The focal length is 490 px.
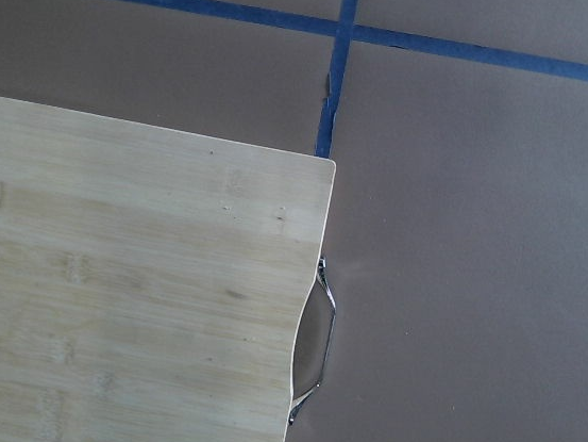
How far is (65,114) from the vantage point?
13.24 inches

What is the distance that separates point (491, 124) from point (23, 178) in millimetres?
320

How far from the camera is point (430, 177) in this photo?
0.337 metres

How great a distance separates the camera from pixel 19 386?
1.131 ft

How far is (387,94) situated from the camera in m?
0.335

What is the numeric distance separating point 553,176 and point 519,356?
0.128 m

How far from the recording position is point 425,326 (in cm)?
34.3

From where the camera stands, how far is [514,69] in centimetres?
33.1

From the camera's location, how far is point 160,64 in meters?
0.340

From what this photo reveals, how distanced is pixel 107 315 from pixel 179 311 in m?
0.049

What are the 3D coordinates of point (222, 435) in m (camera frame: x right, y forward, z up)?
(-0.050, 0.342, -0.150)

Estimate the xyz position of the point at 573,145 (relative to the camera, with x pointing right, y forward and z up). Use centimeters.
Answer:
(19.1, 33.3, 5.2)

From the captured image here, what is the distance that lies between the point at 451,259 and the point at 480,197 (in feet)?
0.153

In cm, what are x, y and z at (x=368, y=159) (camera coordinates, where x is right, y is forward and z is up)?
(5.1, 33.8, 4.2)

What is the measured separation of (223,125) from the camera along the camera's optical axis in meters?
0.340

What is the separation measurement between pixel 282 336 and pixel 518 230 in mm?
179

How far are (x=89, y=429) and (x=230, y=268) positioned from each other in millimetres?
152

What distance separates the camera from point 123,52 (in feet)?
1.118
